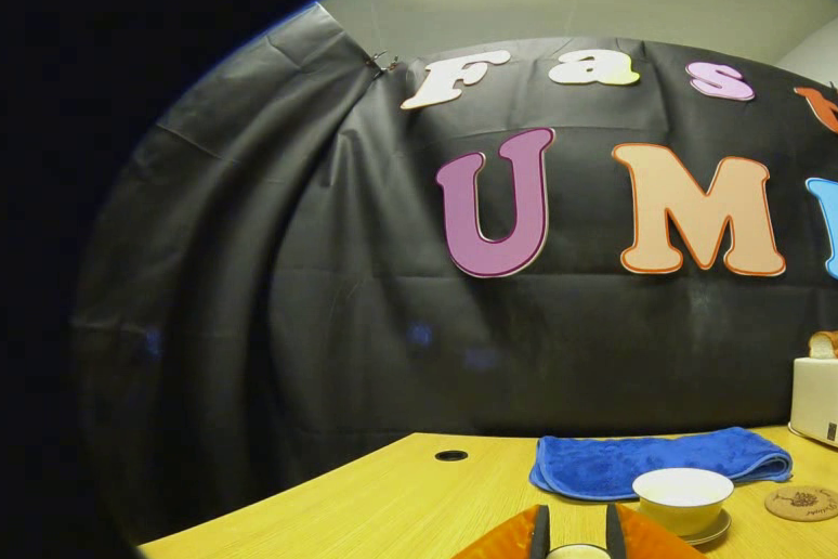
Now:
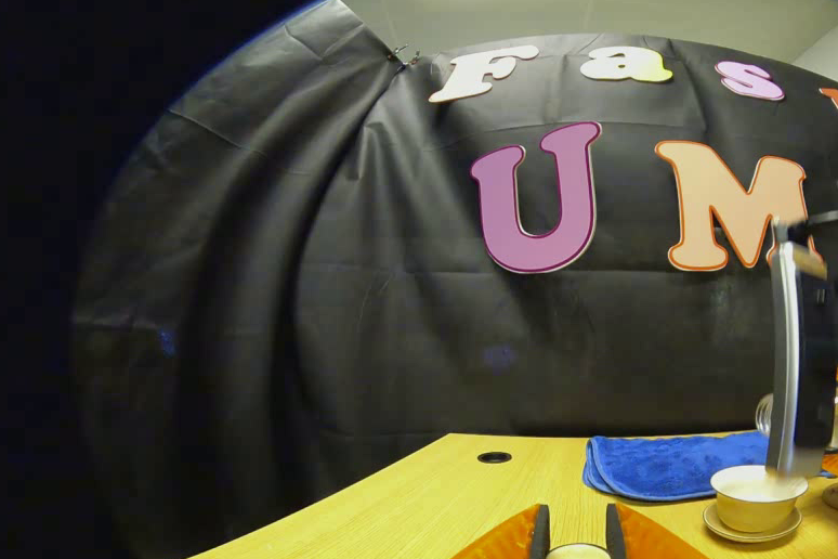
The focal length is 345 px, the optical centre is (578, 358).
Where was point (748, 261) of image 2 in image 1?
[704, 263]
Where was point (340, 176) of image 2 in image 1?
[313, 183]
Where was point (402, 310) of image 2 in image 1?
[368, 313]
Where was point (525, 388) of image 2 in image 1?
[484, 389]
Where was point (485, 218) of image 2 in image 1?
[448, 223]
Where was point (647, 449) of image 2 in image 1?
[594, 449]
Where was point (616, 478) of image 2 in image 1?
[556, 477]
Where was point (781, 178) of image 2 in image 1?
[742, 179]
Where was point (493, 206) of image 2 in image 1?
[455, 212]
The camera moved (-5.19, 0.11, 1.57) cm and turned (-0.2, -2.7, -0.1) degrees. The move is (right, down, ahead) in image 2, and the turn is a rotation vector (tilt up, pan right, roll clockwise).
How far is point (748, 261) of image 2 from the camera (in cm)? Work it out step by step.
Same point in image 1: (704, 263)
Lens distortion: too large to triangulate
Depth ≈ 56.7 cm
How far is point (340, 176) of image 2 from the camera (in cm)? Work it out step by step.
Same point in image 1: (313, 183)
Lens distortion: too large to triangulate
Depth ≈ 51.0 cm
